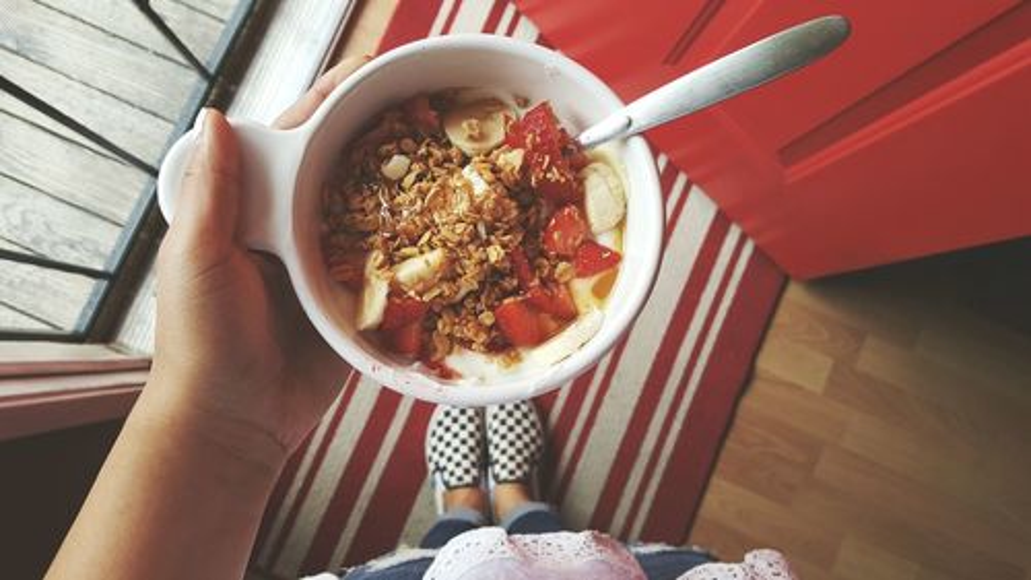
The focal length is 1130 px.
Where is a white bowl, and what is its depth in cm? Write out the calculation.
Position in the image: (349, 114)
Edge pixels: (159, 180), (662, 213)
Size in pixels = sqrt((662 - 159)^2 + (213 - 180)^2) = 504 px
Physical size: about 18.6 cm
Distance from the camera = focal length * physical size / size in pixels = 1130 * 18.6 / 504 = 41.7 cm
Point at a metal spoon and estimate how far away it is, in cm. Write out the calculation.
Position in the image: (722, 79)
Edge pixels: (580, 141), (848, 23)
Size in pixels = sqrt((848 - 580)^2 + (141 - 23)^2) = 293 px
Physical size: about 10.5 cm
Distance from the camera = focal length * physical size / size in pixels = 1130 * 10.5 / 293 = 40.5 cm
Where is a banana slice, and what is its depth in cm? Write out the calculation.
Position in the image: (372, 292)
Edge pixels: (368, 329), (378, 250)
Size in pixels = sqrt((378 - 368)^2 + (329 - 250)^2) = 80 px
Physical size: about 3.0 cm
Distance from the camera = focal length * physical size / size in pixels = 1130 * 3.0 / 80 = 42.4 cm
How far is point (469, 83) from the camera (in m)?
0.437
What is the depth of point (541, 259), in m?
0.433
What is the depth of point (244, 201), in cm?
41.4
